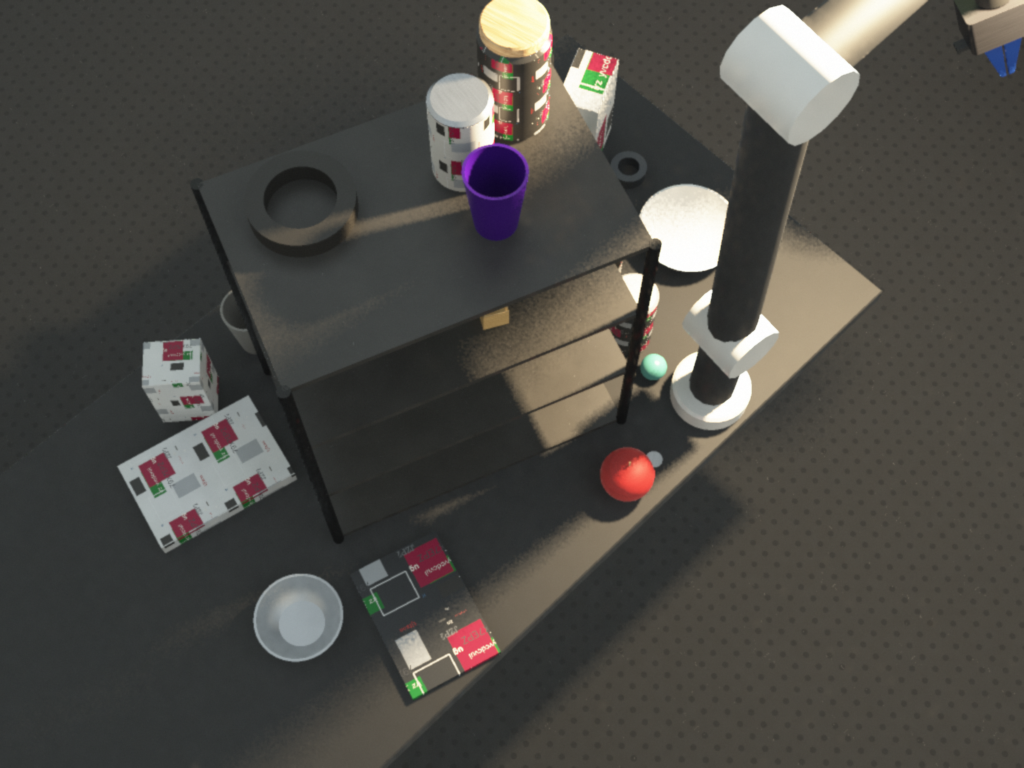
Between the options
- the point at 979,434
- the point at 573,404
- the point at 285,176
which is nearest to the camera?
the point at 285,176

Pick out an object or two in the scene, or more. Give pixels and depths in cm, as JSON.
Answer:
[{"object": "bowl", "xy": [298, 617], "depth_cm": 167.0}, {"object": "cup", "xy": [495, 180], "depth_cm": 135.2}]

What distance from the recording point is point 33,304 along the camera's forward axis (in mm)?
2763

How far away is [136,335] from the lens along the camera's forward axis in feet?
8.966

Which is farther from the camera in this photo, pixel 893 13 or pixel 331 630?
pixel 331 630

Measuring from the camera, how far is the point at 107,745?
160.7 centimetres

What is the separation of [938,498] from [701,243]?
3.231ft

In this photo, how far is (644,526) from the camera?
2.562 m

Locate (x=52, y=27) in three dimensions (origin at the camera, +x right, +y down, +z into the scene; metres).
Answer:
(-1.067, -0.828, 3.068)

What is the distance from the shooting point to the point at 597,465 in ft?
5.777

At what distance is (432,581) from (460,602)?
0.045 m

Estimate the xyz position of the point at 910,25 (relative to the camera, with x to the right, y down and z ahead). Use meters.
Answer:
(0.928, -0.835, 3.075)

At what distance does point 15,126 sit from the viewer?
116.18 inches

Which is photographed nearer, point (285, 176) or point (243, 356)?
point (285, 176)

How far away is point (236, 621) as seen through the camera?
1671 millimetres

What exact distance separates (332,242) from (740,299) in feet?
1.506

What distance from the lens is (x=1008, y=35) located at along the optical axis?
148.3 centimetres

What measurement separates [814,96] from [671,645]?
155.7 centimetres
